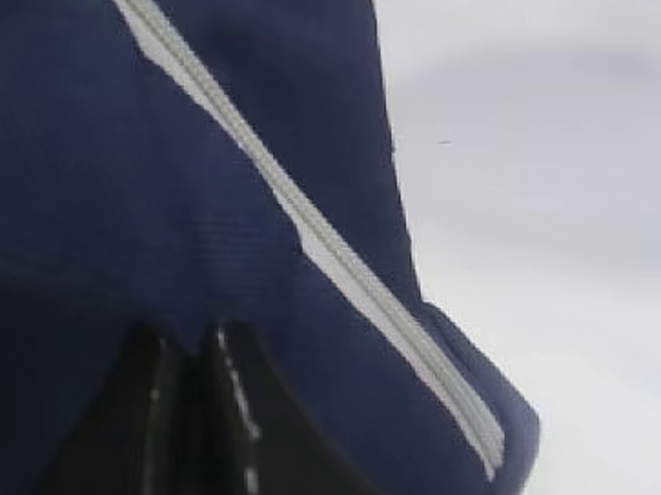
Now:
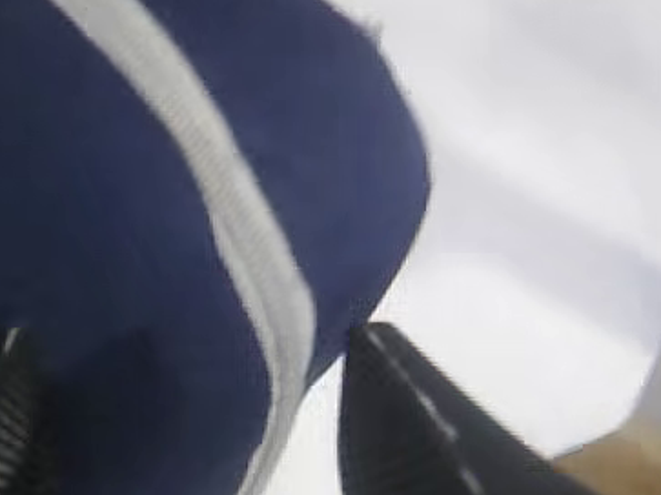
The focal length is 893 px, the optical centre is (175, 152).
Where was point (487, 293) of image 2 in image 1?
[642, 313]
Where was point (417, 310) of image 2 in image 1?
[565, 357]
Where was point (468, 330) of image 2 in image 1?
[634, 363]
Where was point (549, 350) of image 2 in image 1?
out of view
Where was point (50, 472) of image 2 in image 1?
moved
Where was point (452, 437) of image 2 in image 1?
on the gripper
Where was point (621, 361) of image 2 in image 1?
out of view
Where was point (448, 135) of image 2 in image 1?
[541, 148]
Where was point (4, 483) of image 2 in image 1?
on the gripper
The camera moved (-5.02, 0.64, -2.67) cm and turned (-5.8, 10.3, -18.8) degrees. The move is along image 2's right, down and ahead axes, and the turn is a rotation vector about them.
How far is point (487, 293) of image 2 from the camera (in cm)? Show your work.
Match in image 1: (642, 313)
Lens distortion: small
Corrected for the turn = (642, 313) rotated by (5.8, -10.3, 18.8) degrees = (395, 319)
Disparity in x = 395 − 487 = -92 px
Pixels from centre = 395 − 175 = 220 px
Depth = (focal length × move right − pixels from centre × move ahead) ÷ disparity = (893 × (-5.02) − 220 × (-2.67)) ÷ (-92) = (-4482.86 − (-587.4)) ÷ (-92) = -3895.46 ÷ (-92) = 42.3 cm
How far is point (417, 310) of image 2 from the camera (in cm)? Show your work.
Match in image 1: (565, 357)
Lens distortion: small
Corrected for the turn = (565, 357) rotated by (5.8, -10.3, 18.8) degrees = (317, 338)
Disparity in x = 317 − 417 = -100 px
Pixels from centre = 317 − 175 = 142 px
Depth = (focal length × move right − pixels from centre × move ahead) ÷ disparity = (893 × (-5.02) − 142 × (-2.67)) ÷ (-100) = (-4482.86 − (-379.14)) ÷ (-100) = -4103.72 ÷ (-100) = 41.0 cm
